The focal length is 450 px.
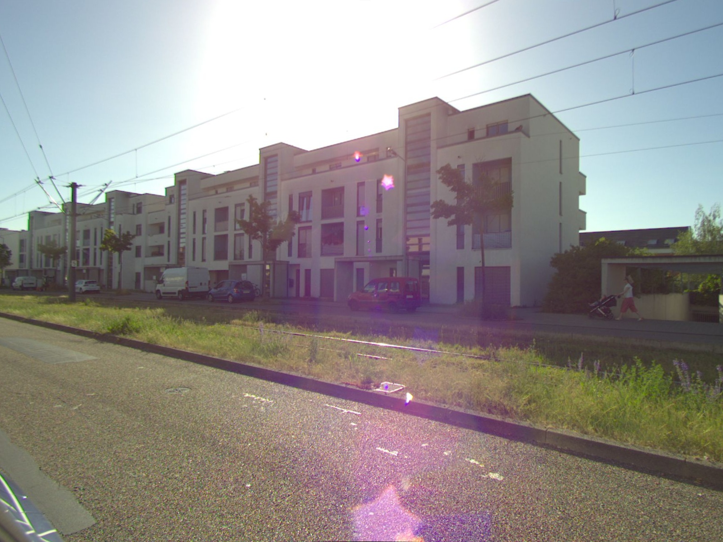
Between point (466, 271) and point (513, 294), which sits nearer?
point (513, 294)

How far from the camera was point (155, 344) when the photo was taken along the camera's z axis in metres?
8.99

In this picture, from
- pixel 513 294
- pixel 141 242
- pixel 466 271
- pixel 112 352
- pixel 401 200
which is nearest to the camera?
pixel 112 352

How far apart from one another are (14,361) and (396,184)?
25742 mm

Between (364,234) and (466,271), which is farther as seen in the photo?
(364,234)

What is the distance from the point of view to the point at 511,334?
41.3 ft

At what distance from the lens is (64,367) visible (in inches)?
297

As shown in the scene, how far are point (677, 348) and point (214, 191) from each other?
47.6 meters

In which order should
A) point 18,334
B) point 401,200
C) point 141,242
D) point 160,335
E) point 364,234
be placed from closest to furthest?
point 160,335, point 18,334, point 401,200, point 364,234, point 141,242

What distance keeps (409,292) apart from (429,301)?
766 centimetres

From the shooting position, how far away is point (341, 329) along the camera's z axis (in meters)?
13.7

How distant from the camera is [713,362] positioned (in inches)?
331

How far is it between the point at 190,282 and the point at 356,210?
1357cm

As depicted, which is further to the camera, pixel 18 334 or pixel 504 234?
pixel 504 234

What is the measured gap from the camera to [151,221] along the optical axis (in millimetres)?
58753

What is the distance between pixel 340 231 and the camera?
3644 cm

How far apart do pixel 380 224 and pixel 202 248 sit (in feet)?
77.9

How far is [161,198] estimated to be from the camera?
6070 cm

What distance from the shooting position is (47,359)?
8292 millimetres

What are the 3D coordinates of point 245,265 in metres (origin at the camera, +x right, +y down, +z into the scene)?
(-9.41, -0.41, 36.83)

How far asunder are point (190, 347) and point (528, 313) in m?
17.1

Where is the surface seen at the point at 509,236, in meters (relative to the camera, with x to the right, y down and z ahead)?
(8.57, -1.91, 25.90)

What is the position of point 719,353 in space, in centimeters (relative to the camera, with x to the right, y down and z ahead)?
(768, 173, 957)
